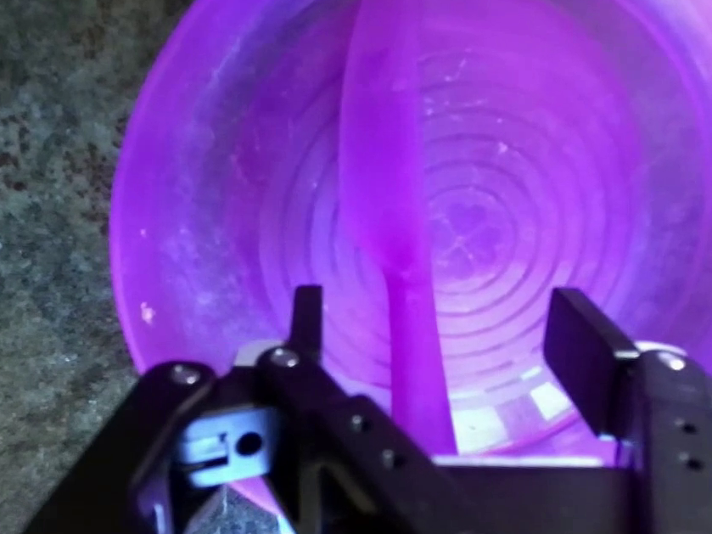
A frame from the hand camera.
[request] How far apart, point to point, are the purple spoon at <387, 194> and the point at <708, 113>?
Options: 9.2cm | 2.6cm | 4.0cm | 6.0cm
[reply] 9.2cm
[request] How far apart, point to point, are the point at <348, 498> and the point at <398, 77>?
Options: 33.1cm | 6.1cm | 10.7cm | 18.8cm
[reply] 10.7cm
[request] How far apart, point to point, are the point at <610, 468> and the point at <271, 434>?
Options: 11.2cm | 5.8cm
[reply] 5.8cm
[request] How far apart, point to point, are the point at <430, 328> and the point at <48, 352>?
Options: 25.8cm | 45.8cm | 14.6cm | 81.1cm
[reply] 14.6cm
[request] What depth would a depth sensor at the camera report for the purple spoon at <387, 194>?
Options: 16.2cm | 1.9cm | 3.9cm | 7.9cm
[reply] 16.2cm
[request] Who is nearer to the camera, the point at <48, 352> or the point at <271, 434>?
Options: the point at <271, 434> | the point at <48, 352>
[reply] the point at <271, 434>
